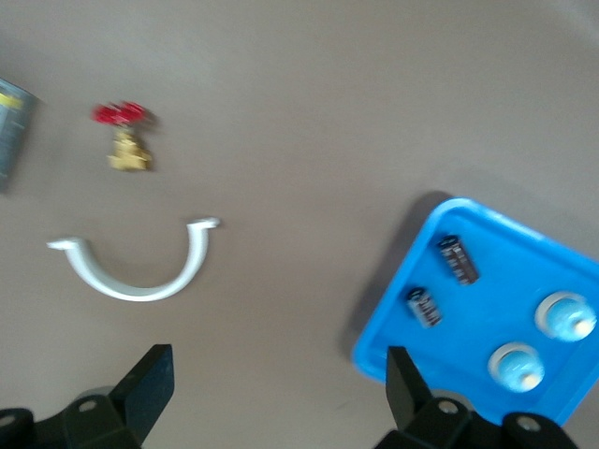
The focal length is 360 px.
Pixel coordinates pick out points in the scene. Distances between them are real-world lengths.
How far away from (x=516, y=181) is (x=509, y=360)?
0.243 m

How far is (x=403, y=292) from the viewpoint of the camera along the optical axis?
0.486 m

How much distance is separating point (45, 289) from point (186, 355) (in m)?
0.204

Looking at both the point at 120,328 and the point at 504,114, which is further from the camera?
the point at 120,328

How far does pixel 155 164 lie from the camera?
43.6cm

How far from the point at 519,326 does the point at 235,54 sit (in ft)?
1.688

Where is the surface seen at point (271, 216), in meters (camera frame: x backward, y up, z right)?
(-0.456, 0.015, -0.038)

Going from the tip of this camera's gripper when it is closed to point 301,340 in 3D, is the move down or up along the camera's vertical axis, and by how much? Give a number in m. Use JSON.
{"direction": "down", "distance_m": 0.092}

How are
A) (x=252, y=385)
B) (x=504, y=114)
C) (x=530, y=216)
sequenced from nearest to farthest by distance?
(x=504, y=114) < (x=530, y=216) < (x=252, y=385)

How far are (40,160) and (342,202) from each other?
368 millimetres

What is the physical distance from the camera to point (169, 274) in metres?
0.472

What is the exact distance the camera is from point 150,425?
0.128 meters

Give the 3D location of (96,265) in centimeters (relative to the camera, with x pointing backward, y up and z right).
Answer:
(-46.6, -4.8, -26.6)

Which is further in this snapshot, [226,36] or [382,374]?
[382,374]

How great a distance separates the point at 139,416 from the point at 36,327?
482 millimetres

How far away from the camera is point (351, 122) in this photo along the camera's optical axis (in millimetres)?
430

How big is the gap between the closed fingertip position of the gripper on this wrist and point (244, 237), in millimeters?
308

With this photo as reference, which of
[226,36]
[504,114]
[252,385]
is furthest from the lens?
[252,385]

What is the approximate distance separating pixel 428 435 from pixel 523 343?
51.7cm

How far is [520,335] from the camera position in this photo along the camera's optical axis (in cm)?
50.6

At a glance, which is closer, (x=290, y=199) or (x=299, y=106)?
(x=299, y=106)

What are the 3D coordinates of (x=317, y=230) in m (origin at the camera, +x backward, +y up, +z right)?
(-0.462, -0.003, 0.019)

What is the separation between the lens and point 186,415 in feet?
1.729

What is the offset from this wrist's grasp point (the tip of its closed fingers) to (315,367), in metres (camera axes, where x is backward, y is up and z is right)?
(-0.348, -0.134, 0.029)

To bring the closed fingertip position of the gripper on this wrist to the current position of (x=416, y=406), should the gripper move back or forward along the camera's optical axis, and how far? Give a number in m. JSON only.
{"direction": "back", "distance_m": 0.051}

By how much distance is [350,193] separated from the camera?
1.481ft

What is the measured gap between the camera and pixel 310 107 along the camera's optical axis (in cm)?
42.4
